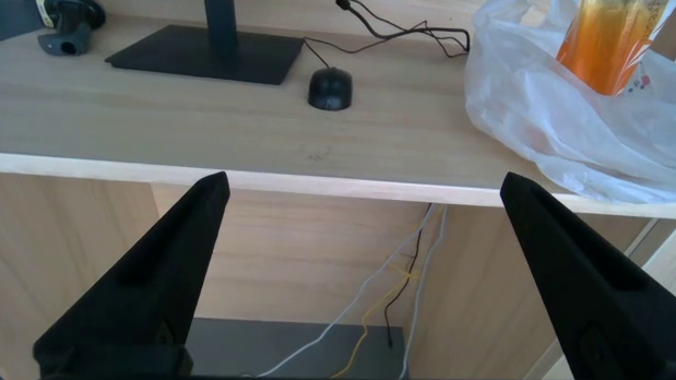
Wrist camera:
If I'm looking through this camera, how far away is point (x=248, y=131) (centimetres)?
34.5 cm.
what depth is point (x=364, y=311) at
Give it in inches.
46.3 in.
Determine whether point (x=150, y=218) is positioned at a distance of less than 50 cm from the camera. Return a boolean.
False
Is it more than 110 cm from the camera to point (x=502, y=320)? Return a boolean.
False
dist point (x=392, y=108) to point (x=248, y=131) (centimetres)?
17.6 cm.
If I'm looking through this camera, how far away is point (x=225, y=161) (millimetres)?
295 mm.
